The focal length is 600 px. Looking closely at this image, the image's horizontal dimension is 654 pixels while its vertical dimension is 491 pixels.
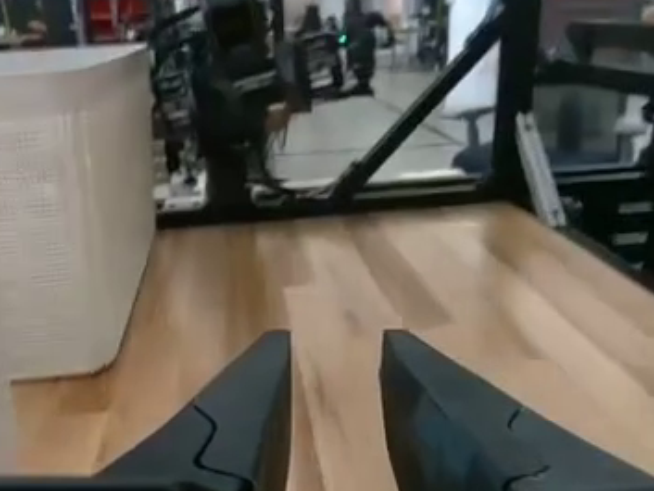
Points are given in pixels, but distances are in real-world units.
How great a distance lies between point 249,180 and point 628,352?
46.3 cm

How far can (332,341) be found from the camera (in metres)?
0.473

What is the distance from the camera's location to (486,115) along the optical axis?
80.7 centimetres

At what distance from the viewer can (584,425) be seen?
14.89 inches

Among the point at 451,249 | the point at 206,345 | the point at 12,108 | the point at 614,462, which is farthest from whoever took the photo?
the point at 451,249

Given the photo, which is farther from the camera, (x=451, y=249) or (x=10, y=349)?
(x=451, y=249)

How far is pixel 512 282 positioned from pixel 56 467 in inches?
16.43

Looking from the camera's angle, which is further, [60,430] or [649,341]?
[649,341]

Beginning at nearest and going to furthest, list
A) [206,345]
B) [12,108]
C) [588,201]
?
[12,108]
[206,345]
[588,201]

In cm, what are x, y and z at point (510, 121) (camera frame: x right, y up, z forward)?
(23.0, 15.7, 77.7)

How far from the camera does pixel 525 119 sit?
771mm

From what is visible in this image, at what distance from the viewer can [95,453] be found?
0.350m

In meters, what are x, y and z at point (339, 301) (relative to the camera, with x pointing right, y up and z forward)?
(0.010, -0.050, 0.539)

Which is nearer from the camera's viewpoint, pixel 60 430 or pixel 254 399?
pixel 254 399

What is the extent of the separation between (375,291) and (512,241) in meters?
0.202

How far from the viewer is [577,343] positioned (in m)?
0.469

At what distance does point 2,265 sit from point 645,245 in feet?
2.721

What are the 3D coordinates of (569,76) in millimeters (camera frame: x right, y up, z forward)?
(384, 268, 983)

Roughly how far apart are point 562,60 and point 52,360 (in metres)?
0.892

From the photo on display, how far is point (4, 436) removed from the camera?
250 millimetres

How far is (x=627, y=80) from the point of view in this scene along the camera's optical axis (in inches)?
35.08

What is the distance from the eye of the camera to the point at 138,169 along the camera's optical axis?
0.553 metres

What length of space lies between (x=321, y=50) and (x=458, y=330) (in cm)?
30.2
